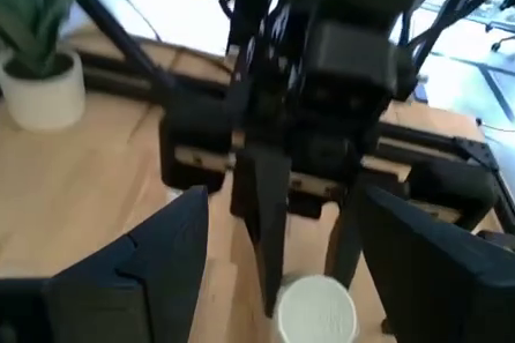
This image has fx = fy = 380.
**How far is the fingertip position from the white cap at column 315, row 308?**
It measures 1.9 inches.

